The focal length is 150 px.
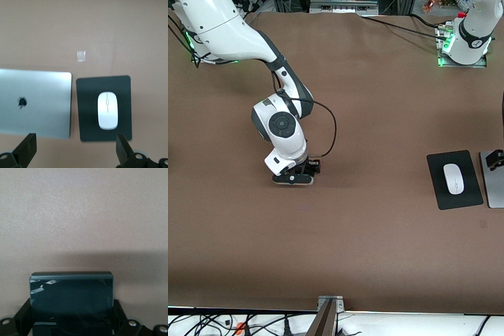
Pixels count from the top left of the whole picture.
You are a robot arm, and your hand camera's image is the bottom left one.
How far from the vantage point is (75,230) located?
0.147m

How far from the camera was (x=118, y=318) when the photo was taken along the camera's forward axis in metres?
0.119

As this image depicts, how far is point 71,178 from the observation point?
0.467 feet

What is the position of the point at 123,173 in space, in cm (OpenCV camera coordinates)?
(3.7, -7.3, 14.0)

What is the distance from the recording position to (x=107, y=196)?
14.3 cm

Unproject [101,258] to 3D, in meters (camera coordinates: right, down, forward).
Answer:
(0.016, 0.006, 0.148)

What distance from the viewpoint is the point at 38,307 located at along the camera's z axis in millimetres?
135

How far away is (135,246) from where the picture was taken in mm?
146

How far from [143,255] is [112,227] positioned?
0.040m

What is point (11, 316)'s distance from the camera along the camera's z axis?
0.505ft

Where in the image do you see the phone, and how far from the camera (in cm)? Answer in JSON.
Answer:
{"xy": [71, 302], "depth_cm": 13.5}

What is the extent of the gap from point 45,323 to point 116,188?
138 mm

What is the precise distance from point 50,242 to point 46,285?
0.041 m

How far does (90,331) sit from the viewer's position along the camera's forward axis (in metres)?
0.137

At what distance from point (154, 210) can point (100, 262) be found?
0.071 meters
